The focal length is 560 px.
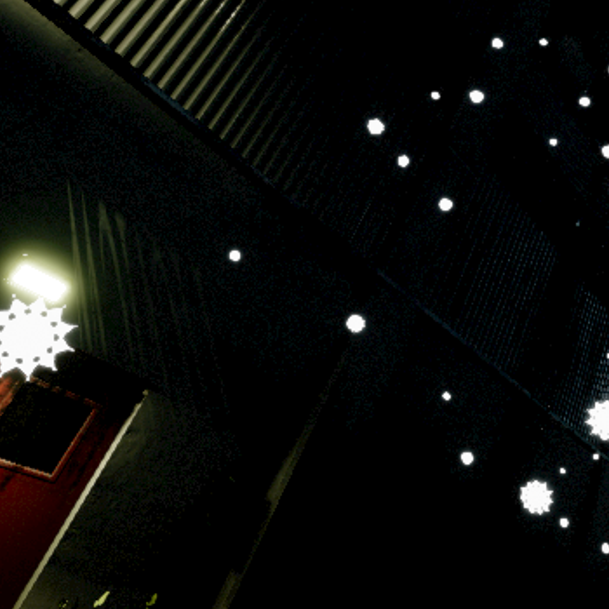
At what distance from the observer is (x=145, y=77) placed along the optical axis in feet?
18.6

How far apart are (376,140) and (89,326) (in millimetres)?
4400

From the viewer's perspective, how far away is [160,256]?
20.5 feet

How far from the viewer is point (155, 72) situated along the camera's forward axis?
5.97 m

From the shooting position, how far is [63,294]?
5646mm

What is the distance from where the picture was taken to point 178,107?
588 centimetres

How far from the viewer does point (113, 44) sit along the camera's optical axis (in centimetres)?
572

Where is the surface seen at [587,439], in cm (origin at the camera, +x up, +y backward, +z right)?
(-292, -1189, 627)

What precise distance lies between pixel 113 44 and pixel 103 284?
2427 millimetres

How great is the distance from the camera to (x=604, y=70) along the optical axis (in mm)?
11312

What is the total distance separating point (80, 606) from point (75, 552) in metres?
0.54

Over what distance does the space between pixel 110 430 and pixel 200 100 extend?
11.9ft

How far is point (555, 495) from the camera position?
11.3m

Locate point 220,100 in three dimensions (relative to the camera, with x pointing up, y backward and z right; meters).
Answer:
(2.40, -6.40, -0.94)

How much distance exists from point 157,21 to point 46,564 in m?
5.46

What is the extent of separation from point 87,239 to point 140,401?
179cm

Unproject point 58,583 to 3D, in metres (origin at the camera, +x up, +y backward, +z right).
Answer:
(-2.56, -6.12, -2.23)

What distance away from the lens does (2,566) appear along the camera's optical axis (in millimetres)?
5947
